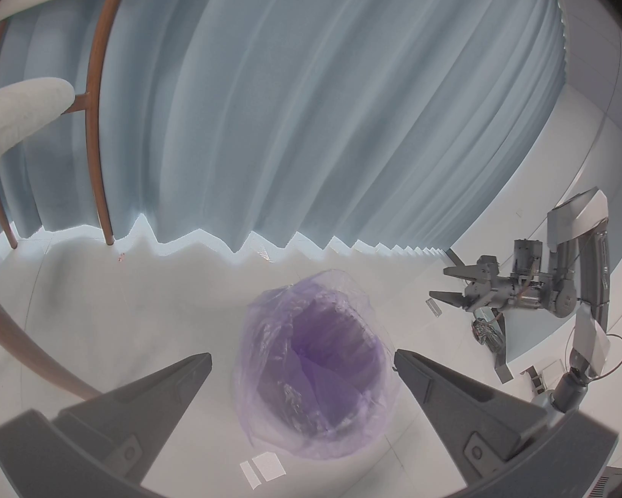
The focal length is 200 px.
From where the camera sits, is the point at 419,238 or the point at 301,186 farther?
the point at 419,238

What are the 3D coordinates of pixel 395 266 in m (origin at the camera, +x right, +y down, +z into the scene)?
(0.497, 0.101, 1.114)

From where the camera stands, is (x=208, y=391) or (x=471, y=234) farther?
(x=471, y=234)

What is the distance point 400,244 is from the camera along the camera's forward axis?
4.223ft

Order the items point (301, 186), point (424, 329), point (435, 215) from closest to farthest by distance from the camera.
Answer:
point (301, 186), point (424, 329), point (435, 215)

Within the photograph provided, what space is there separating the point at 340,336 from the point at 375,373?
8.7 cm

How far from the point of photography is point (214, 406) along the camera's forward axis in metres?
0.291

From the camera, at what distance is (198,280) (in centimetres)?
48.0

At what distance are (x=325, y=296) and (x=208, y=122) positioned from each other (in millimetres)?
436

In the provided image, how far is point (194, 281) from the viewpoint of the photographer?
47.1 cm

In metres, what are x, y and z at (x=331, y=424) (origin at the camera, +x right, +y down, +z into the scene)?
(0.025, 0.192, 0.168)

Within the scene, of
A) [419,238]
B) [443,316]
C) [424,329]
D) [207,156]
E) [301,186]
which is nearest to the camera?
[207,156]

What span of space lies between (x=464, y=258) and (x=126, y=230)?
2.681 meters

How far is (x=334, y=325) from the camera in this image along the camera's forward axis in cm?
32.1

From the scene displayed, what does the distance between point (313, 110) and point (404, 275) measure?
99.2cm

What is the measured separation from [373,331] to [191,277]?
46.4 centimetres

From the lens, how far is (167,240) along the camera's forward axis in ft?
1.557

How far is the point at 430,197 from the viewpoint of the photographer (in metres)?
0.971

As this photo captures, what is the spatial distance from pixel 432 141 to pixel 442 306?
96.2 cm

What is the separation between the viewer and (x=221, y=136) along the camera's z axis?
416 millimetres

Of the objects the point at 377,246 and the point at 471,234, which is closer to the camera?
the point at 377,246

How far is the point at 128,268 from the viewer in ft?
1.270

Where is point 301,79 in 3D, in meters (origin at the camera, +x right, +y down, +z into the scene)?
(-0.013, -0.339, 0.320)
